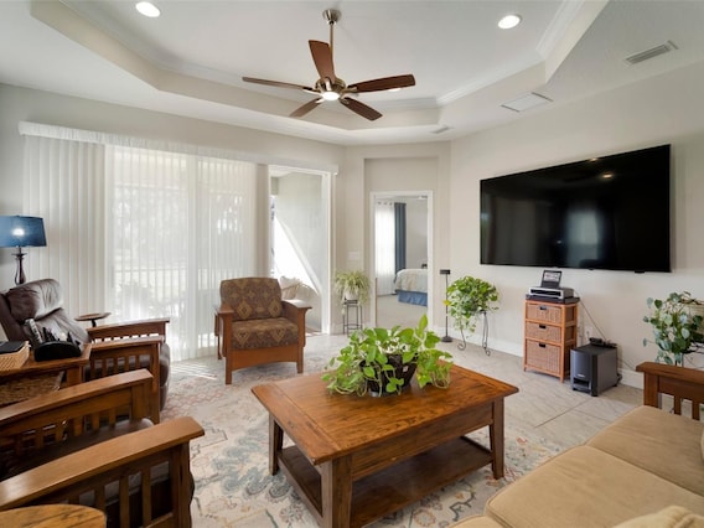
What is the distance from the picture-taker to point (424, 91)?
3852mm

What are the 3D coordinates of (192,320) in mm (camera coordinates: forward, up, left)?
(4026, -645, 1818)

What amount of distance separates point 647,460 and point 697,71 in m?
3.08

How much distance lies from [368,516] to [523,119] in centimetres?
411

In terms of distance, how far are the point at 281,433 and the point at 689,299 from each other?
308 centimetres

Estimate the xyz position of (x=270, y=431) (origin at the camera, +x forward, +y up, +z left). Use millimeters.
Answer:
(1897, -908, 438)

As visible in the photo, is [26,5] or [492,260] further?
[492,260]

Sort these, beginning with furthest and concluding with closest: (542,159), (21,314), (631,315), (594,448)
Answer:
(542,159) → (631,315) → (21,314) → (594,448)

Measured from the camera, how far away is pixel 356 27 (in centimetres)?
272

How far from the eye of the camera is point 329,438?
141 centimetres

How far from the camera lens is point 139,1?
244 centimetres

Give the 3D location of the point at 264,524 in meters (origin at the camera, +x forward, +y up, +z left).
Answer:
(1.61, -1.20, 0.40)

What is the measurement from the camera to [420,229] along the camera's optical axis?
9411 mm

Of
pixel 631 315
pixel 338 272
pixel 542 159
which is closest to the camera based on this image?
pixel 631 315

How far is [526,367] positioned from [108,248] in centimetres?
442

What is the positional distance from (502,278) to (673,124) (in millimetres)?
2097

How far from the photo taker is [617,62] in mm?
2715

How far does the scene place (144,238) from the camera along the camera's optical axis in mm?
3744

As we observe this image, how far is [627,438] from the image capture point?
1.41 m

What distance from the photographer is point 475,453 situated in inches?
75.8

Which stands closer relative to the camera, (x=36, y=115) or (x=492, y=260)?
(x=36, y=115)

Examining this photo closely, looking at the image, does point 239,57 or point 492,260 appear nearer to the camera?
point 239,57

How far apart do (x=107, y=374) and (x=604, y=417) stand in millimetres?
3529
